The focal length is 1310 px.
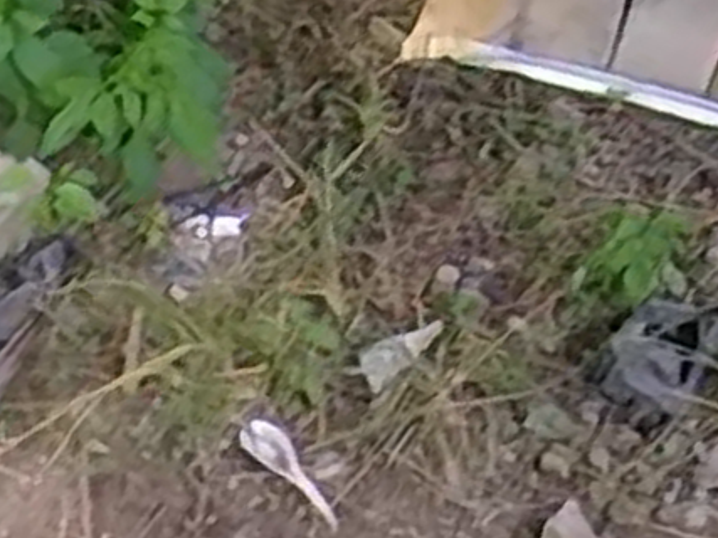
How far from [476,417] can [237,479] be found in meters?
0.202

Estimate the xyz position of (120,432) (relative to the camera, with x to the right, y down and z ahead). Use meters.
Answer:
(-0.188, 0.129, 1.033)

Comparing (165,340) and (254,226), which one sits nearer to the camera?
(165,340)

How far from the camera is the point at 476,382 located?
1.092 metres

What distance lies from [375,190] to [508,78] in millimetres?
207

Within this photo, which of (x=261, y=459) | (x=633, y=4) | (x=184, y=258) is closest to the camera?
(x=261, y=459)

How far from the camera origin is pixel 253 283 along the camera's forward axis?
115.4 cm

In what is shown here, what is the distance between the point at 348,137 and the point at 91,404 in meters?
0.369

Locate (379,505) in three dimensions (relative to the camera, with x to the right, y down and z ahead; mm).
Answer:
(16, 185, 1024)

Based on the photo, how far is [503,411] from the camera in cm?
107.7

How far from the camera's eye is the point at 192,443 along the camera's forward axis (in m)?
1.033

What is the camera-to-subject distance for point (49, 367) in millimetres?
1066

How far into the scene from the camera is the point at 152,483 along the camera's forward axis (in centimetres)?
101.4

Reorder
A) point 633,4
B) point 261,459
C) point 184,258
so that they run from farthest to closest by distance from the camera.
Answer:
point 633,4, point 184,258, point 261,459

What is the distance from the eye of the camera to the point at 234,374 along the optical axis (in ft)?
3.541

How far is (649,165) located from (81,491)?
63.0cm

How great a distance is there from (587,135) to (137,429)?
1.792ft

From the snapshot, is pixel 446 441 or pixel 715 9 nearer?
pixel 446 441

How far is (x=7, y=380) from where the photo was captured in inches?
40.62

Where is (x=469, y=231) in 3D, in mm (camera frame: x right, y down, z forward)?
(102, -35, 1193)

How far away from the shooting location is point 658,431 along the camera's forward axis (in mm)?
1057

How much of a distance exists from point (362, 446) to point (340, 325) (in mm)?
128

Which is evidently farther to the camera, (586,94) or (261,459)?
(586,94)
